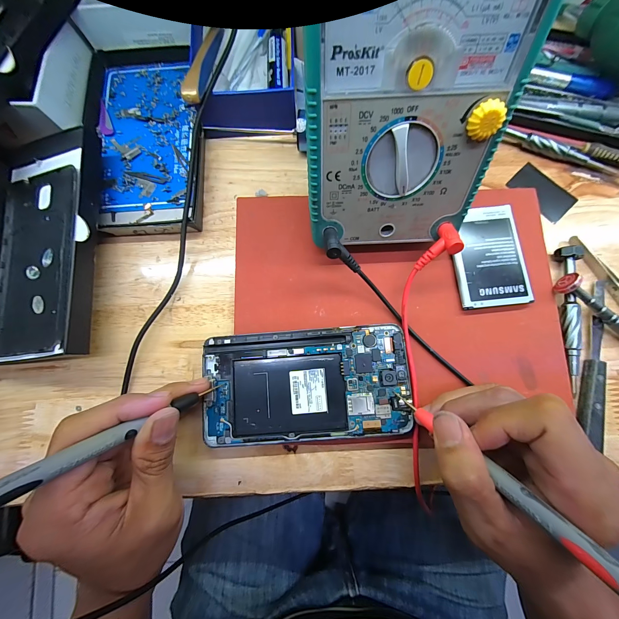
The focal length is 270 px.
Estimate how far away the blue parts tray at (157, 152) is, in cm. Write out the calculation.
Opposite edges: (151, 50), (150, 234)
Actual size across the line of sight ≈ 15.8 cm
Apparent size = √((151 − 150)² + (234 − 50)²) = 184 px
Depth = focal length × actual size ÷ apparent size = 270 × 15.8 ÷ 184 = 23.2 cm
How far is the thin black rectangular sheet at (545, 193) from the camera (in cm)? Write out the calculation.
Opposite edges: (516, 172), (566, 213)
Actual size across the line of sight ≈ 5.5 cm
Apparent size = √((566 − 516)² + (213 − 172)²) = 65 px
Depth = focal length × actual size ÷ apparent size = 270 × 5.5 ÷ 65 = 22.8 cm
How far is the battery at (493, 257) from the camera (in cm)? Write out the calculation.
Opposite edges: (479, 207), (499, 306)
Actual size across the line of sight ≈ 7.8 cm
Apparent size = √((499 − 479)² + (306 − 207)²) = 101 px
Depth = focal length × actual size ÷ apparent size = 270 × 7.8 ÷ 101 = 20.9 cm
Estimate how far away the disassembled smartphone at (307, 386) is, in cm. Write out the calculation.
Opposite edges: (203, 399), (410, 383)
Actual size across the line of sight ≈ 15.0 cm
Apparent size = √((410 − 203)² + (399 − 383)²) = 208 px
Depth = focal length × actual size ÷ apparent size = 270 × 15.0 ÷ 208 = 19.5 cm
